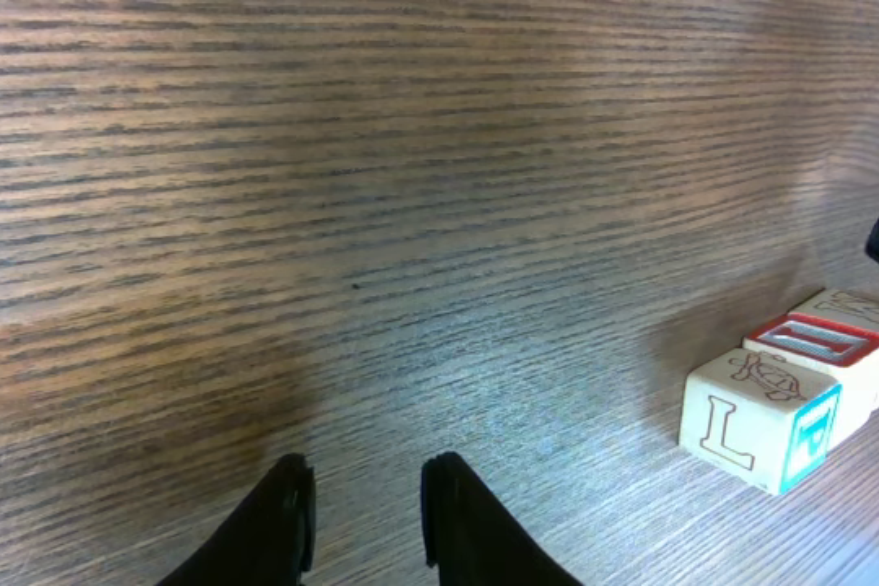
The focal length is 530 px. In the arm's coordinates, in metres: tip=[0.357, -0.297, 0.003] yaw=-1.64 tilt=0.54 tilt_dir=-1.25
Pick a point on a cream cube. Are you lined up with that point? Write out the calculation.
Cream cube: at (759, 407)
Where the gripper would land: (333, 441)
Offset right in the picture ~ 0.126 m
Offset up in the picture ~ -0.013 m, ignoring height (the point only appears above the landing spot because of the viewpoint)
Picture right, in the arm's axes = (cos(yaw), sin(yaw)) = (cos(-1.64), sin(-1.64)) = (-0.069, -0.998)
Picture up, in the arm's axes = (-sin(yaw), cos(yaw)) = (0.998, -0.069)
Move = offset right * picture right + offset up * picture up = 0.126 * (-0.069, -0.998) + (-0.013) * (0.998, -0.069) = (-0.022, -0.125) m
Target = tip + move = (0.357, -0.297) + (-0.022, -0.125) = (0.335, -0.422) m
Distance to move = sqrt((-0.022)**2 + (-0.125)**2) = 0.127 m
Lined up (within 0.02 m)? 0.127 >= 0.02, so no
